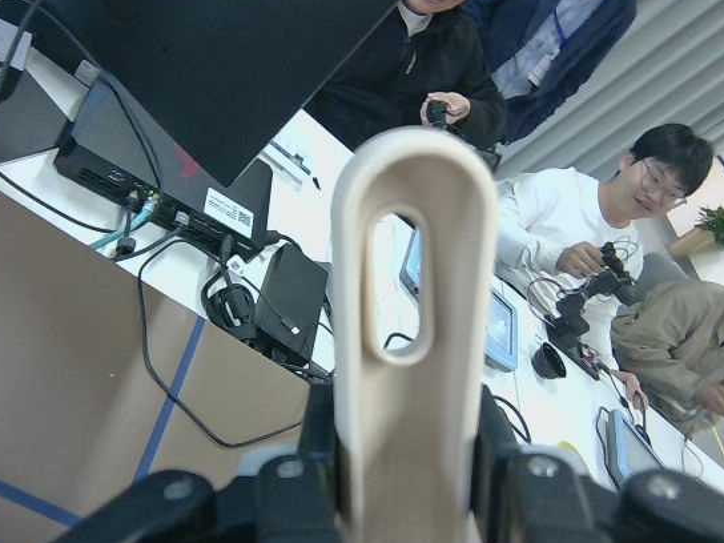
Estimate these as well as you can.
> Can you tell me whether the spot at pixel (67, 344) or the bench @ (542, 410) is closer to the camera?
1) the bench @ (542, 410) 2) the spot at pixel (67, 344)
2
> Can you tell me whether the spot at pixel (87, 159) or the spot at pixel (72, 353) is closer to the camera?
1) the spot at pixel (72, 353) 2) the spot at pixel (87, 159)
1
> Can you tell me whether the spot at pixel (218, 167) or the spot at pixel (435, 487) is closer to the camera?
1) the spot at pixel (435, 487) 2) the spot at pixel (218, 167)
1
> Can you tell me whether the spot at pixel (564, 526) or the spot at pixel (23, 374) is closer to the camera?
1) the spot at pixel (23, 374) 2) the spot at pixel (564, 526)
2
